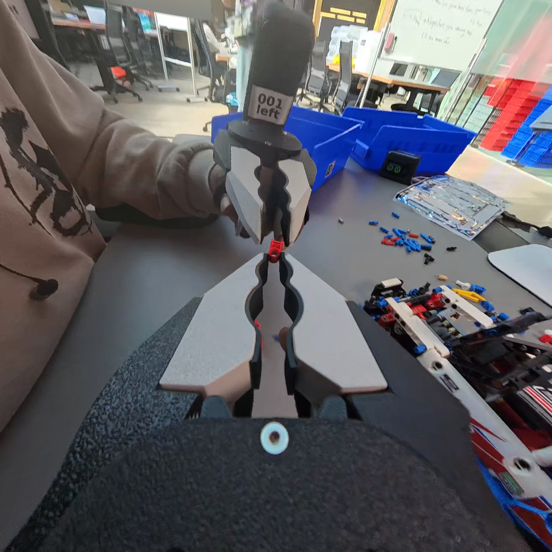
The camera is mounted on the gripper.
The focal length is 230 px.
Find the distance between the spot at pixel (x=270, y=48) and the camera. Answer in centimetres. About 18.2 cm.
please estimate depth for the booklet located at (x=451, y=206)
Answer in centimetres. Maybe 45.7 cm.
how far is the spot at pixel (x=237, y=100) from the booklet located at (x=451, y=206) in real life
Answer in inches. ~99.4 in
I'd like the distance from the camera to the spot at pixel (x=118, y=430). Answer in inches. The spot at pixel (x=118, y=430) sits about 2.1 in away.
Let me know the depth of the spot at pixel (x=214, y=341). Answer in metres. It's about 0.076 m away.
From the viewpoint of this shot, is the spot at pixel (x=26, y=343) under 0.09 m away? Nope.
